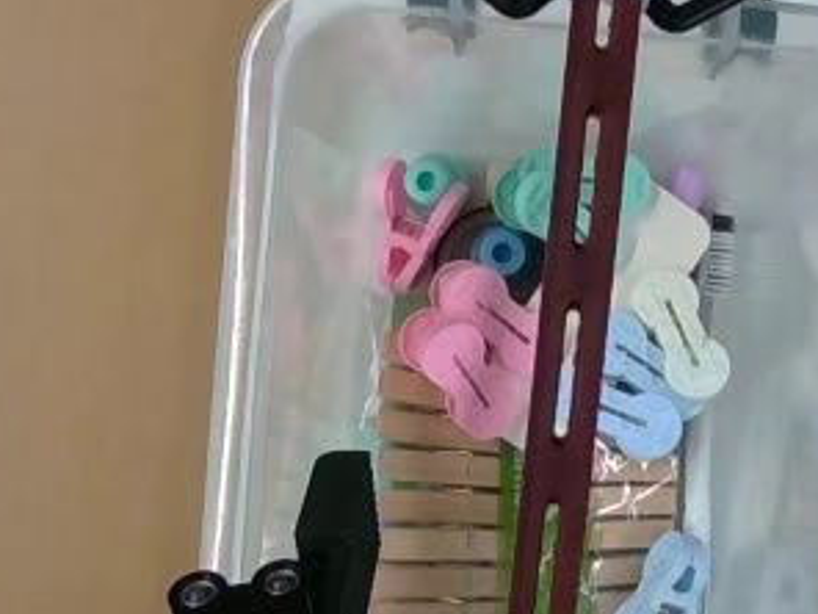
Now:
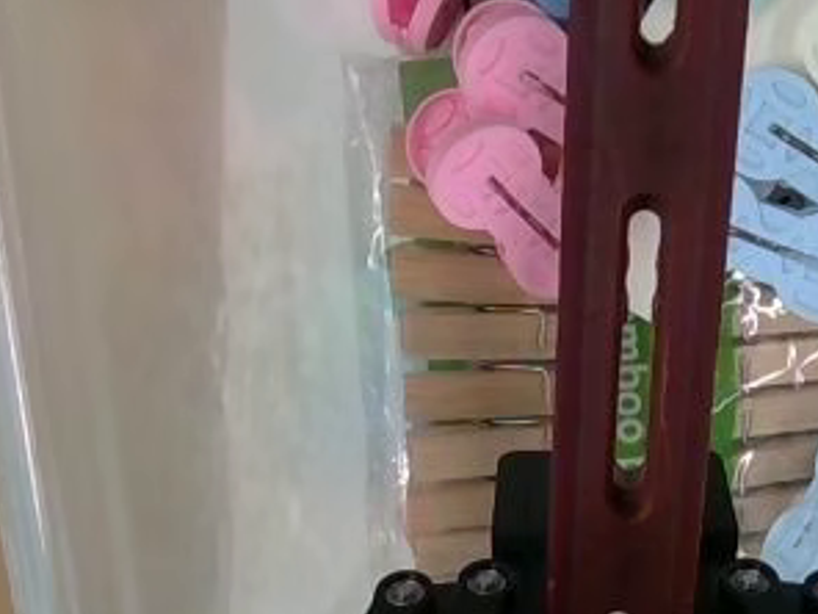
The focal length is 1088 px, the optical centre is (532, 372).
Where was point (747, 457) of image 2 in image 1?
[597, 564]
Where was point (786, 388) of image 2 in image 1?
[623, 517]
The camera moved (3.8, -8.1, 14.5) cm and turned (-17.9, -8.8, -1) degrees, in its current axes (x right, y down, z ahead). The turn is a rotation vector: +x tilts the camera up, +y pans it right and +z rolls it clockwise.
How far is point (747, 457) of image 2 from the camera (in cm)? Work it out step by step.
Match in image 1: (597, 564)
Lens distortion: small
Corrected for the turn = (597, 564) rotated by (17.9, 8.8, 1) degrees = (768, 224)
Parallax in y = 224 − 457 = -233 px
Pixels from centre = 224 − 372 = -148 px
Depth = (focal length × move down − pixels from centre × move ahead) ÷ parallax = (1088 × (-8.1) − (-148) × 14.5) ÷ (-233) = (-8812.8 − (-2146)) ÷ (-233) = -6666.8 ÷ (-233) = 28.6 cm
